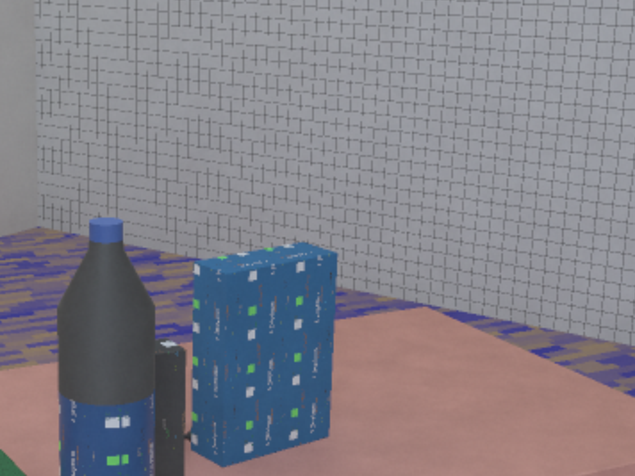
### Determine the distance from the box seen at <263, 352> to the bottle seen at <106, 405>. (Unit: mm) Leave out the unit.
292

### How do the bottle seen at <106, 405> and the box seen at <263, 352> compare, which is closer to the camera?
bottle

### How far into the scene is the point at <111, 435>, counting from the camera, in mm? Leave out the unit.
1153

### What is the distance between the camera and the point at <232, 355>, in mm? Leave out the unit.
1380

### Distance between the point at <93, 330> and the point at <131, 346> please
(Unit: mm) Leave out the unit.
37

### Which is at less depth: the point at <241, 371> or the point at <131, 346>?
point at <131, 346>

